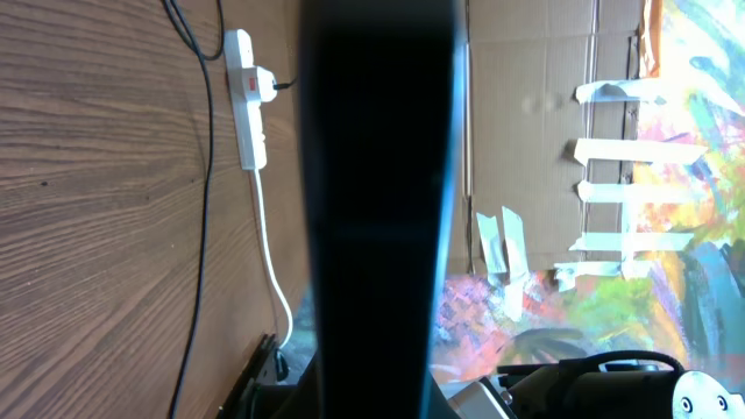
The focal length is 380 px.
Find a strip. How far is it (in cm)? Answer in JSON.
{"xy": [655, 151], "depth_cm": 98.4}
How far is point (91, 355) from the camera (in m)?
0.277
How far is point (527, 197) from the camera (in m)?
1.018
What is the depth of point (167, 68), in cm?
39.7
